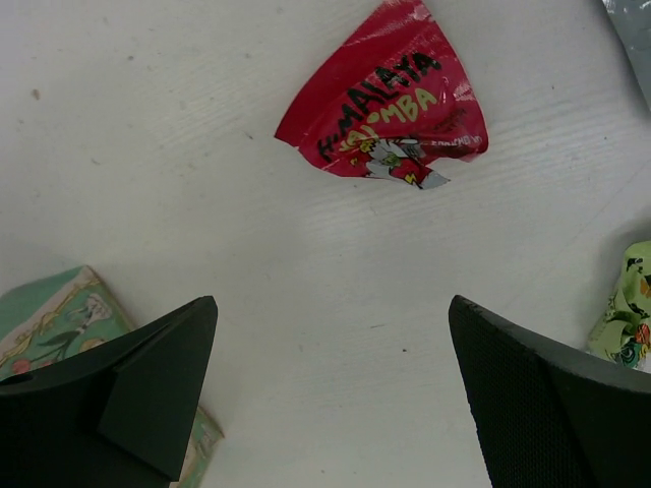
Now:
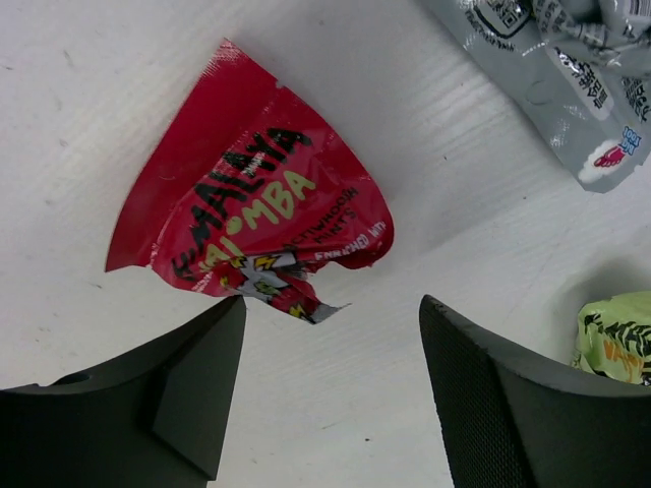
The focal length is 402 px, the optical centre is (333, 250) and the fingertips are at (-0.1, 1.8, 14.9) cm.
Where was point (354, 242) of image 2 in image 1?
[461, 138]
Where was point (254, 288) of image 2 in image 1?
[379, 163]
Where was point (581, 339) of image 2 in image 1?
[621, 277]
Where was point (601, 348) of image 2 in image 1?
[637, 284]
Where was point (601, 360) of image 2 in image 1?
[635, 294]
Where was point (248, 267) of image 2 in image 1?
[380, 145]
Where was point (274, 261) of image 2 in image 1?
[401, 139]
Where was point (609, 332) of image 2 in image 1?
[646, 278]
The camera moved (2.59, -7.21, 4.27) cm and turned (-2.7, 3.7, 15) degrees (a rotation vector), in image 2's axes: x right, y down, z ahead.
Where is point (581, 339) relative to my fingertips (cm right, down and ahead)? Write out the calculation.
In image 1: (621, 277)
Lens distortion: small
With the camera's turn undone = (621, 277) rotated by (2.7, -3.7, -15) degrees = (579, 188)
Parallax in y = 188 - 339 = -151 px
Pixels from centre = 188 - 250 = -62 px
Depth = (focal length · move down - pixels from centre · move ahead) / parallax = (402 · (-7.21) - (-62) · 4.27) / (-151) = (-2898.42 - (-264.74)) / (-151) = -2633.68 / (-151) = 17.4 cm
Right of the camera = (x - centre x) · depth / focal length = (581 - 333) · 17.4 / 402 = 10.7 cm
Down from the camera = (y - centre y) · depth / focal length = (339 - 250) · 17.4 / 402 = 3.9 cm
Offset = (right, down, depth) - fingertips = (10.7, 3.9, 17.4) - (-0.1, 1.8, 14.9) = (10.8, 2.1, 2.5) cm
Would the fingertips close on that exact spot? no
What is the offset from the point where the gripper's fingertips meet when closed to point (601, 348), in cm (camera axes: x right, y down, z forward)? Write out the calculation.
In image 1: (637, 284)
Lens distortion: small
With the camera's turn undone = (637, 284) rotated by (2.7, -3.7, -15) degrees = (595, 191)
Parallax in y = 191 - 348 = -157 px
Pixels from centre = 191 - 250 = -59 px
Depth = (focal length · move down - pixels from centre · move ahead) / parallax = (402 · (-7.21) - (-59) · 4.27) / (-157) = (-2898.42 - (-251.93)) / (-157) = -2646.49 / (-157) = 16.9 cm
Right of the camera ≈ 11.5 cm
Down from the camera ≈ 4.2 cm
Offset = (right, down, depth) - fingertips = (11.5, 4.2, 16.9) - (-0.1, 1.8, 14.9) = (11.6, 2.4, 2.0) cm
Would the fingertips close on that exact spot? no
